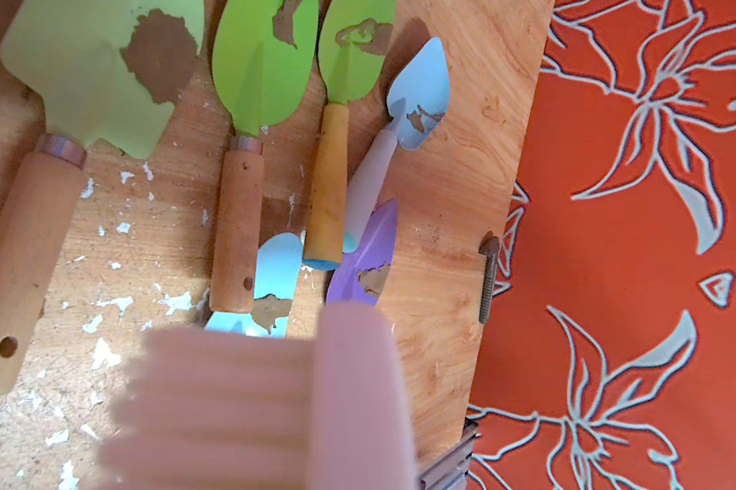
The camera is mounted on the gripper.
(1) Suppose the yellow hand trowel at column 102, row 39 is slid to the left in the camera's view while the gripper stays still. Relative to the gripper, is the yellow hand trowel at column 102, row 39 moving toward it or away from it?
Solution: Away from it.
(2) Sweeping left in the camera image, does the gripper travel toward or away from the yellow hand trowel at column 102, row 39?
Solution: Toward.
